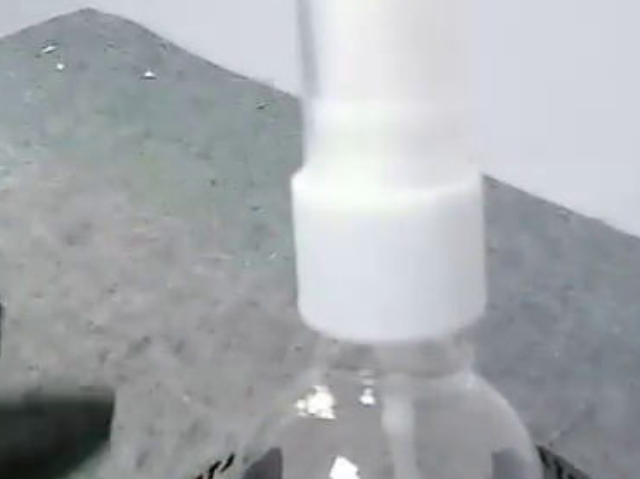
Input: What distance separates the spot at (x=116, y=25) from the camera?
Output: 72 centimeters.
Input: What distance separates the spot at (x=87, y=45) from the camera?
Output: 70 centimeters.
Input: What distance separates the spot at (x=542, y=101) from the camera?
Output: 54 centimeters.
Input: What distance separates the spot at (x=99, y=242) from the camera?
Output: 48 centimeters.
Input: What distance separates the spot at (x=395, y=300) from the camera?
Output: 10 centimeters.
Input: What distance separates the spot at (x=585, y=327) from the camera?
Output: 44 centimeters.
